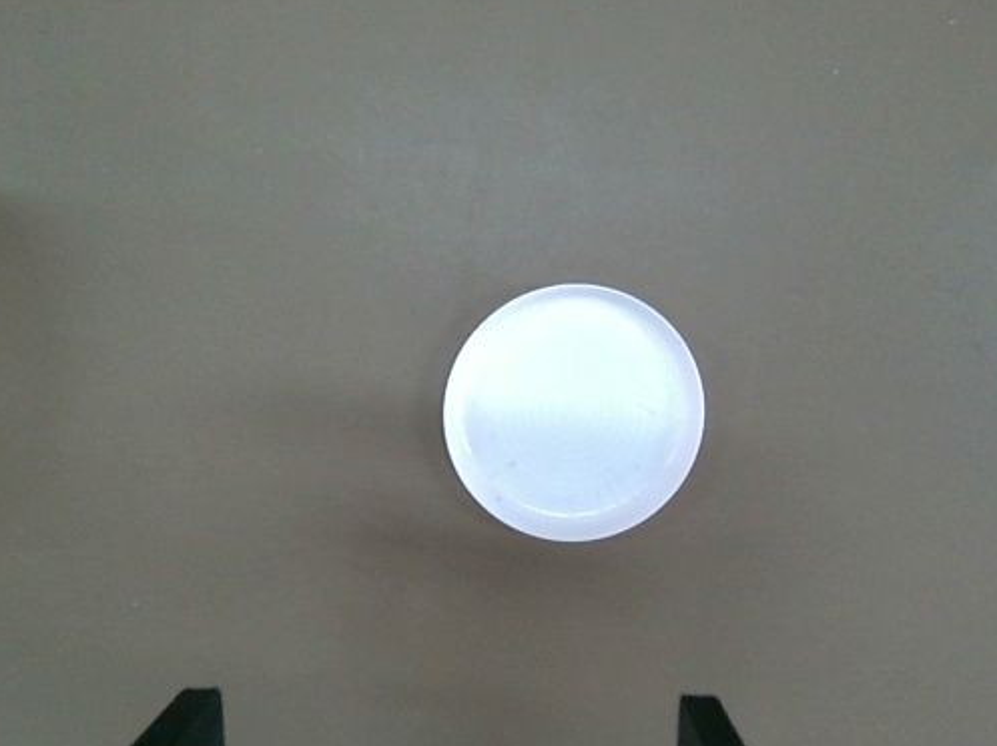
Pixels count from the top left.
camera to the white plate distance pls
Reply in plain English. I'd say 22.0 inches.
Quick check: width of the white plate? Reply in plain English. About 7.2 inches, judging by the image.
